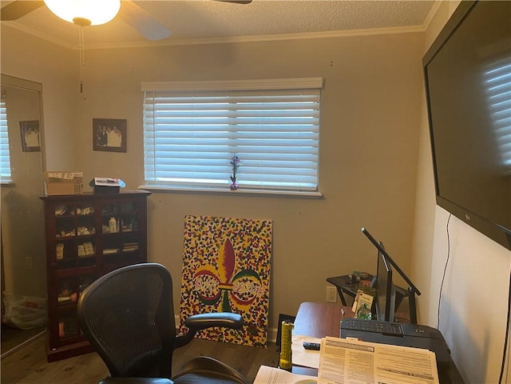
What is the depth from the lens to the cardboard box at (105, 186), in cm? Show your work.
Edge pixels: (89, 185), (125, 185)
Real size parallel to the image plane ≈ 28.1 cm
Size in pixels = 125 - 89 = 36 px
Focal length ≈ 350 px
Distance = focal length · real size / size in pixels = 350 · 28.1 / 36 = 273.2 cm
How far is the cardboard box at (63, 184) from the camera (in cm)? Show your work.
Edge pixels: (44, 183), (82, 183)
Real size parallel to the image plane ≈ 28.2 cm
Size in pixels = 82 - 44 = 38 px
Distance = focal length · real size / size in pixels = 350 · 28.2 / 38 = 259.7 cm
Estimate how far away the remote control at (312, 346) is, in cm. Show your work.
Edge pixels: (302, 345), (320, 347)
Real size parallel to the image plane ≈ 7.1 cm
Size in pixels = √((320 - 302)² + (347 - 345)²) = 18 px
Distance = focal length · real size / size in pixels = 350 · 7.1 / 18 = 138.1 cm
